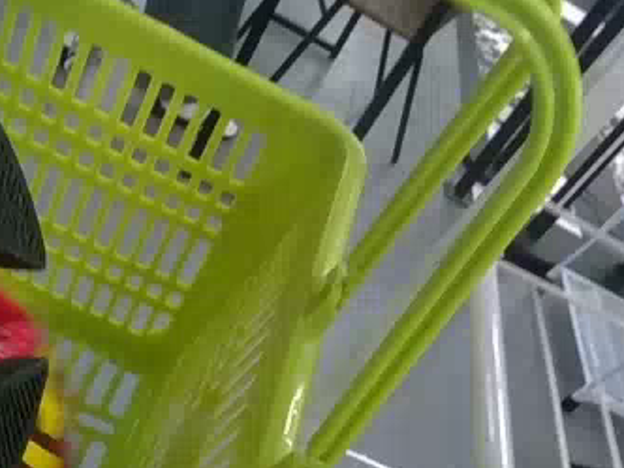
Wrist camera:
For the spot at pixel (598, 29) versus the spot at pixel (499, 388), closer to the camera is the spot at pixel (499, 388).
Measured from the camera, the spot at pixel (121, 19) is 340 millimeters away.
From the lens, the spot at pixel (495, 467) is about 214 millimeters away.
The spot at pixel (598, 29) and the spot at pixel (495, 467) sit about 2178 millimeters from each other.
